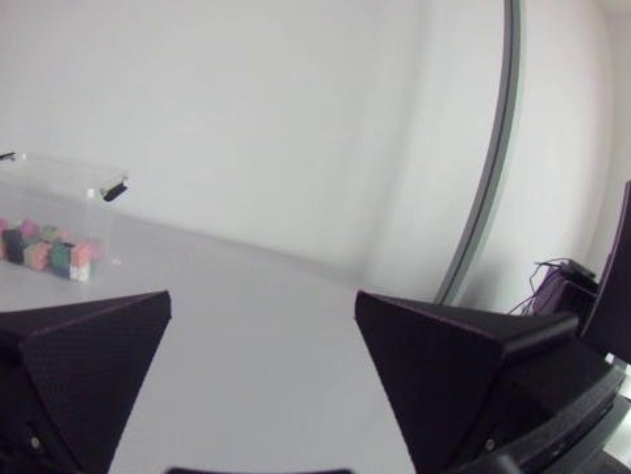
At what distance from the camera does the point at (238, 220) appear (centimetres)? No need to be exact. 80 cm.
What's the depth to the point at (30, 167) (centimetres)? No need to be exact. 39 cm.
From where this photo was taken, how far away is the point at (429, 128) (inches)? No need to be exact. 32 in.
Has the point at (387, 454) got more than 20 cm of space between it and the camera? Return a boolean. True
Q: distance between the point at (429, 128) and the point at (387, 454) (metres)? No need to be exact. 0.82 m.
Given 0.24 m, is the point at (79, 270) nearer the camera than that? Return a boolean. False
